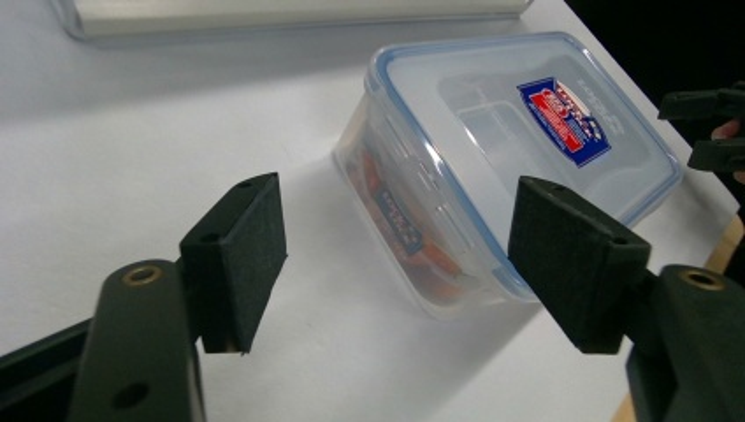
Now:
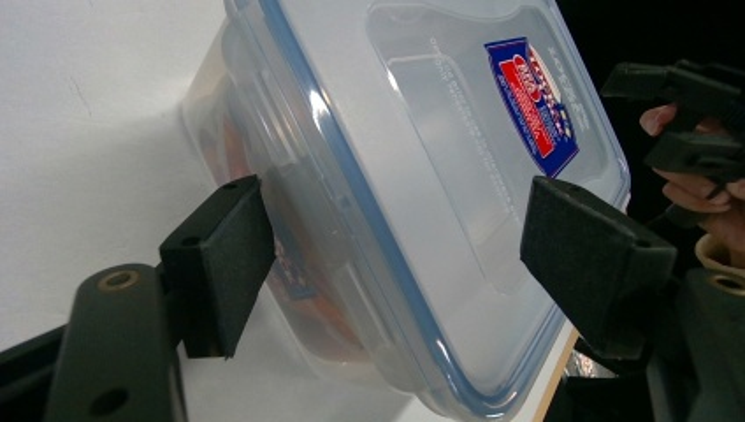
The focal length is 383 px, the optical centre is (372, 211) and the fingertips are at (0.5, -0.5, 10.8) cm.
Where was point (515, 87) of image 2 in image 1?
[544, 109]
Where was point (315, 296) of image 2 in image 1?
[423, 246]
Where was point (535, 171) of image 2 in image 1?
[565, 161]
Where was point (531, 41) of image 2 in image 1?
[559, 78]
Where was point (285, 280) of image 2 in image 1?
[404, 243]
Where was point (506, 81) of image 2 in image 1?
[536, 107]
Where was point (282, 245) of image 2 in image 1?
[401, 217]
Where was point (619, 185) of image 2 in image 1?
[669, 173]
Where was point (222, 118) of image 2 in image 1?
[361, 152]
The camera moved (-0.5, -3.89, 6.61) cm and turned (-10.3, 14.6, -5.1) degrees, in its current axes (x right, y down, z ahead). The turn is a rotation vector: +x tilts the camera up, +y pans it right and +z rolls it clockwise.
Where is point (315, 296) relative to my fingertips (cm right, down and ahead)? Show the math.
In image 1: (423, 246)
Lens distortion: small
With the camera's turn undone = (423, 246) rotated by (10.3, -14.6, 5.1) degrees = (325, 177)
Shift in y = 177 − 296 = -119 px
Pixels from centre = 177 − 211 = -34 px
Depth = (focal length × move down − pixels from centre × move ahead) ÷ shift = (383 × (-3.89) − (-34) × 6.61) ÷ (-119) = (-1489.87 − (-224.74)) ÷ (-119) = -1265.13 ÷ (-119) = 10.6 cm
Right of the camera = (x − centre x) × depth ÷ focal length = (315 − 372) × 10.6 ÷ 383 = -1.6 cm
Down from the camera = (y − centre y) × depth ÷ focal length = (296 − 211) × 10.6 ÷ 383 = 2.4 cm
From the fingertips = (right, down, depth) − fingertips = (-1.6, 2.4, 10.6) − (0.5, -0.5, 10.8) = (-2.1, 2.9, -0.2) cm
Between the fingers? no
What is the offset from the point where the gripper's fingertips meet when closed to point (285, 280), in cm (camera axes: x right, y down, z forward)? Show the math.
In image 1: (404, 243)
Lens distortion: small
With the camera's turn undone = (404, 243) rotated by (10.3, -14.6, 5.1) degrees = (306, 172)
Shift in y = 172 − 280 = -108 px
Pixels from centre = 172 − 211 = -39 px
Depth = (focal length × move down − pixels from centre × move ahead) ÷ shift = (383 × (-3.89) − (-39) × 6.61) ÷ (-108) = (-1489.87 − (-257.79)) ÷ (-108) = -1232.08 ÷ (-108) = 11.4 cm
Right of the camera = (x − centre x) × depth ÷ focal length = (285 − 372) × 11.4 ÷ 383 = -2.6 cm
Down from the camera = (y − centre y) × depth ÷ focal length = (280 − 211) × 11.4 ÷ 383 = 2.1 cm
From the fingertips = (right, down, depth) − fingertips = (-2.6, 2.1, 11.4) − (0.5, -0.5, 10.8) = (-3.1, 2.6, 0.6) cm
Between the fingers? no
